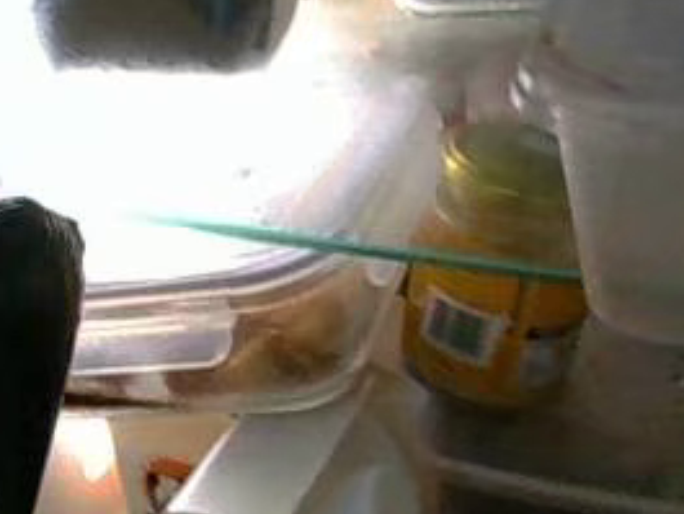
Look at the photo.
Operator: Depth of point (104, 365) minus depth of point (620, 112)? [inches]
Robot: Seen from the camera, point (104, 365) lies further off than point (620, 112) by about 5.9 inches.
Operator: How far from the camera would you say point (442, 494) is? [inches]
Robot: Point (442, 494) is at a depth of 13.2 inches.
Operator: distance camera point (112, 272)
[inches]
Robot: Point (112, 272) has a depth from the camera of 12.1 inches.
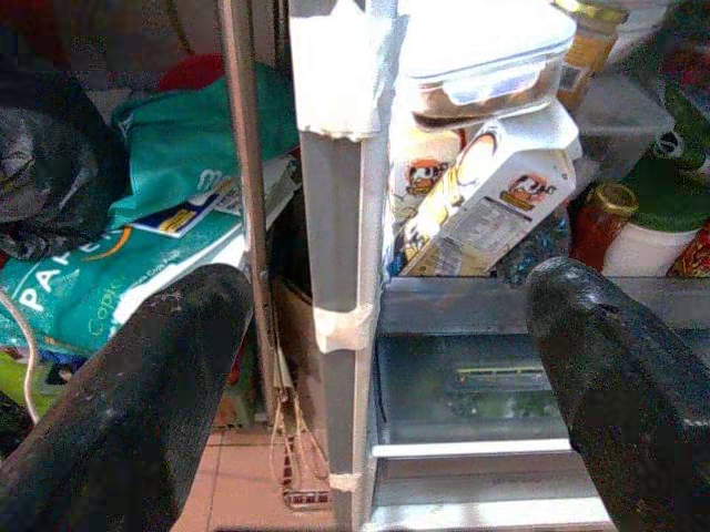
Operator: Depth of point (314, 490) minus depth of the lidded box at (484, 57)? [inches]
Robot: Seen from the camera, point (314, 490) lies further off than the lidded box at (484, 57) by about 16.1 inches.
Operator: How far from the camera would you say point (356, 259) is? [inches]
Robot: Point (356, 259) is at a depth of 8.3 inches.
Operator: distance camera the tilted carton at (488, 198)
[inches]
Robot: The tilted carton at (488, 198) has a depth from the camera of 14.2 inches.
